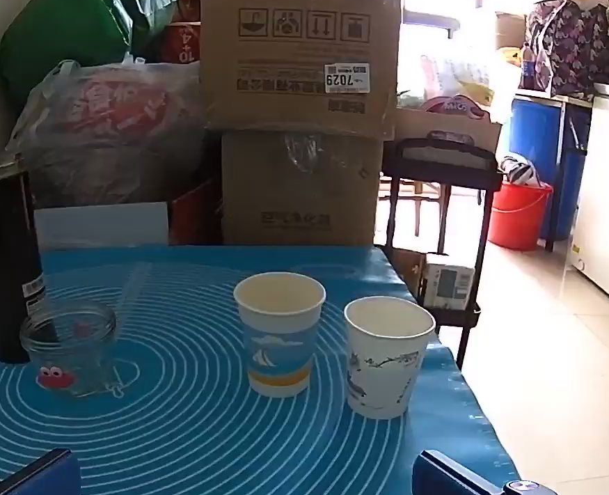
1. What's the distance from my viewpoint to the sailboat cup in cm?
37.7 centimetres
2. Point to the blue mat, then give the depth in cm.
[185, 472], 31.7 centimetres
3. Find a white cup. Give the pixel, then the depth in cm.
[387, 357], 36.0 centimetres
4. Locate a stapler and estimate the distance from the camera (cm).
I don't see the stapler anywhere in the frame.
